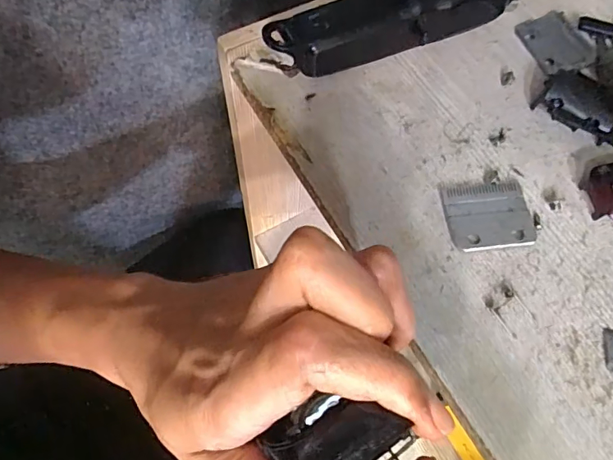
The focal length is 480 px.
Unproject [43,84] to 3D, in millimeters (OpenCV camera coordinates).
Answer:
(-233, -129, 423)

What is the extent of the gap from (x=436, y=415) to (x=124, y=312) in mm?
154

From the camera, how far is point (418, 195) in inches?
10.72

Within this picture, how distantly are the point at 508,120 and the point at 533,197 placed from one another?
0.179ft

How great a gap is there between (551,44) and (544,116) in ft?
0.195

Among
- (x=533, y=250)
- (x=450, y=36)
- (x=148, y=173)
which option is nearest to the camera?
(x=533, y=250)

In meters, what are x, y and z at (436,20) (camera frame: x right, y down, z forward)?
(0.080, -0.128, 0.294)

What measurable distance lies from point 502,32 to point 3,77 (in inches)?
15.39

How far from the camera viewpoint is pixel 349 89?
304 mm

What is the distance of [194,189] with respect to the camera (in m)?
0.678

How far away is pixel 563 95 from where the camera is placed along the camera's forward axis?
28.7cm

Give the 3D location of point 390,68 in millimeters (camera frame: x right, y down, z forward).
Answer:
(54, -104, 310)

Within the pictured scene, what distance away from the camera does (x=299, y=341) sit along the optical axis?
13.1 centimetres

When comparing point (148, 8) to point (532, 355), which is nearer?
point (532, 355)

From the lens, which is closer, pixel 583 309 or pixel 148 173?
pixel 583 309

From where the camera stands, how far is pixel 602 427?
0.226 m

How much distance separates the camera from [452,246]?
10.27 inches

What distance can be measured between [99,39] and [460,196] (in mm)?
340

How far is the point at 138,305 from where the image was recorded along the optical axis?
227 millimetres

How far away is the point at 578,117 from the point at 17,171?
0.495 metres

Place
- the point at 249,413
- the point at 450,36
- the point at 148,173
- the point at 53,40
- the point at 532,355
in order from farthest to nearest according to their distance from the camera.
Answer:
the point at 148,173
the point at 53,40
the point at 450,36
the point at 532,355
the point at 249,413

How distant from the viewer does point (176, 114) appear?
54.5 cm
